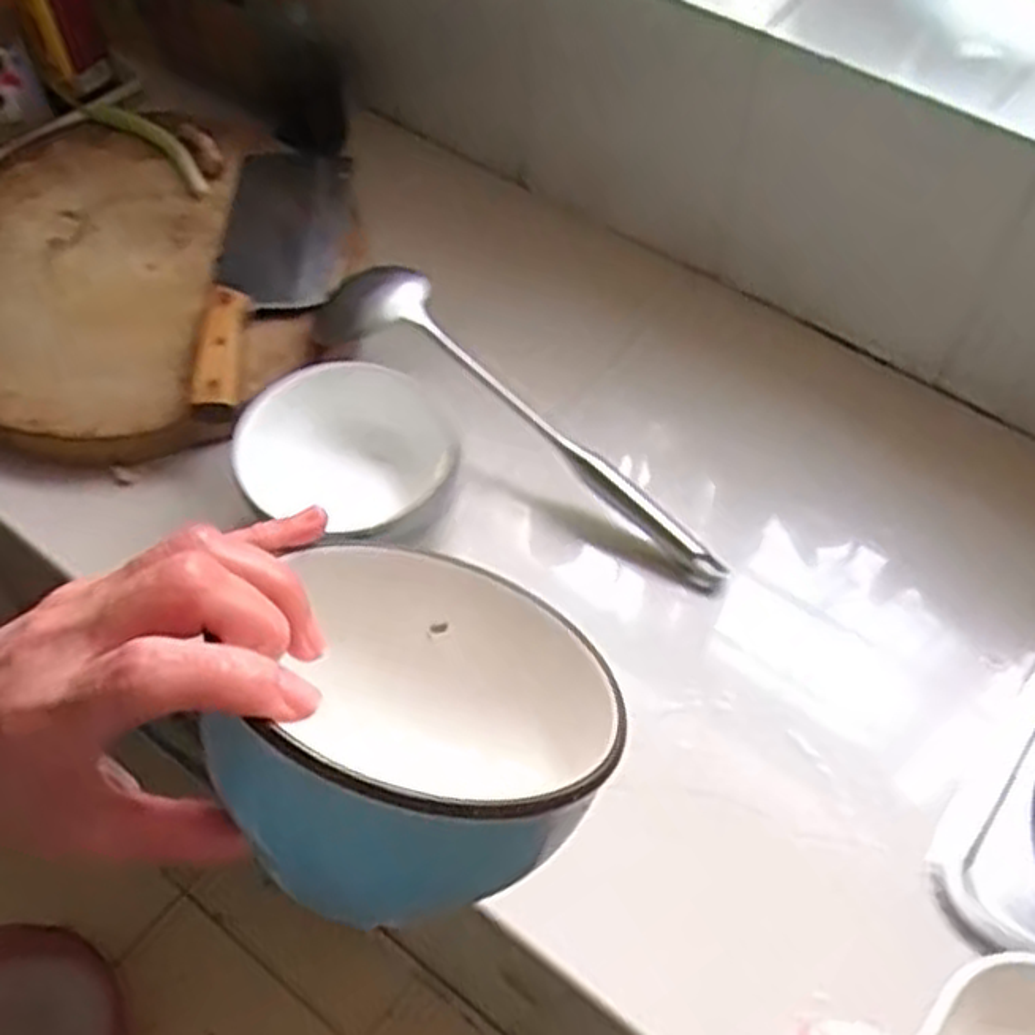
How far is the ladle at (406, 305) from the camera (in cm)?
72.6
